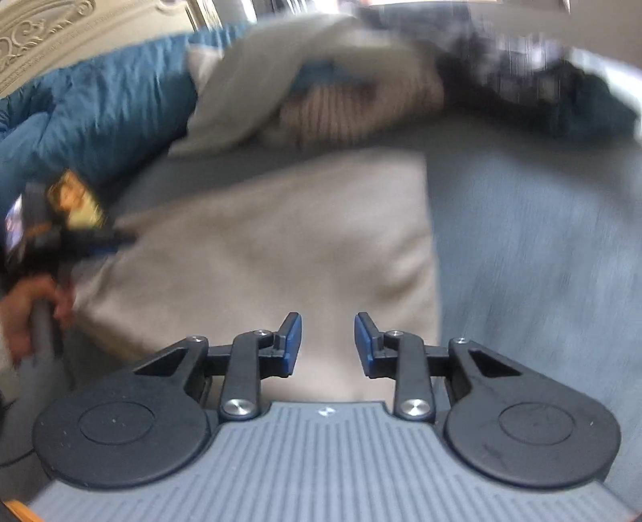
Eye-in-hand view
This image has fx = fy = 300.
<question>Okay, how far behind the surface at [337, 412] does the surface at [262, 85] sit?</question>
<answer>0.293 m</answer>
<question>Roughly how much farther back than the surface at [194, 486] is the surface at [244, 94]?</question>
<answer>0.324 m</answer>
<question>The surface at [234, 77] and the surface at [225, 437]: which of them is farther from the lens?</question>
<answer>The surface at [234, 77]</answer>
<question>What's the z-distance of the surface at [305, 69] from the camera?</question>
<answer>0.341 m</answer>
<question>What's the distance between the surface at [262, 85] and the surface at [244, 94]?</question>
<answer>0.029 m</answer>
